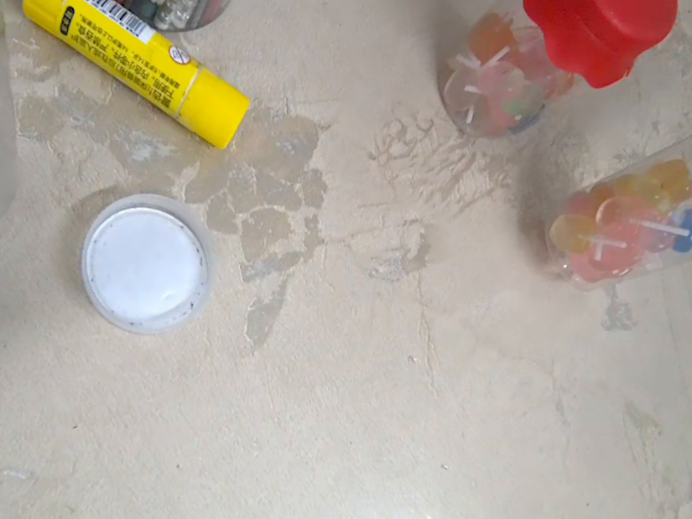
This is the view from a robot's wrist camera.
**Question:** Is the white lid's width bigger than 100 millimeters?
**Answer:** No

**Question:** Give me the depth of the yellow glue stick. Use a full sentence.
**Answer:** The camera is separated from the yellow glue stick by 231 millimeters.

